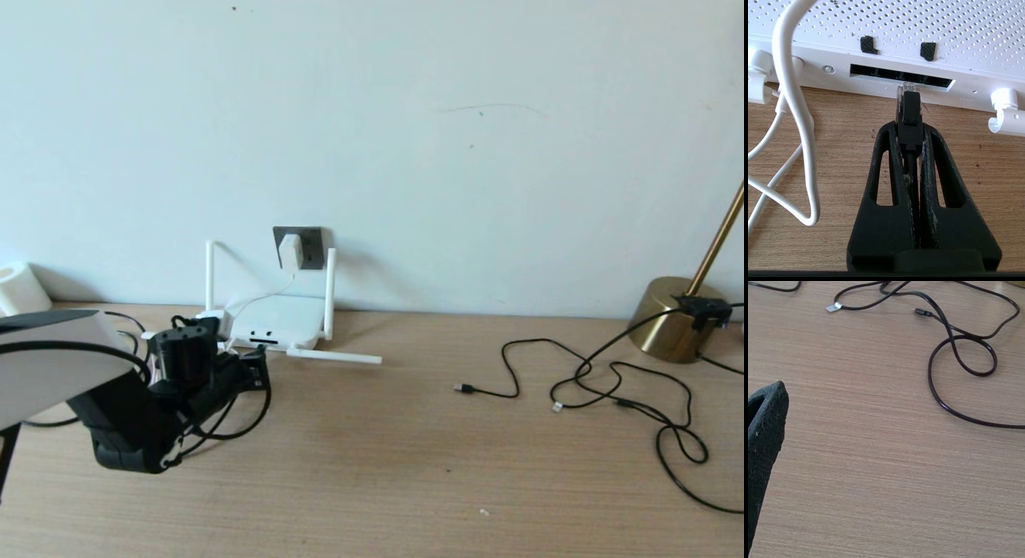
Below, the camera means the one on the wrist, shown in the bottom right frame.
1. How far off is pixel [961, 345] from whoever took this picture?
42.7cm
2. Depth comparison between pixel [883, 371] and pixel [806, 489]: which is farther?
Pixel [883, 371]
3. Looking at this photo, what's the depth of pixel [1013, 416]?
36.7cm
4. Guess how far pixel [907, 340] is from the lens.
42.8cm
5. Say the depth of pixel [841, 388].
37.6cm
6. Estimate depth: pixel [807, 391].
37.1cm
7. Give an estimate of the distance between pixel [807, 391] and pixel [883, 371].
7.7cm
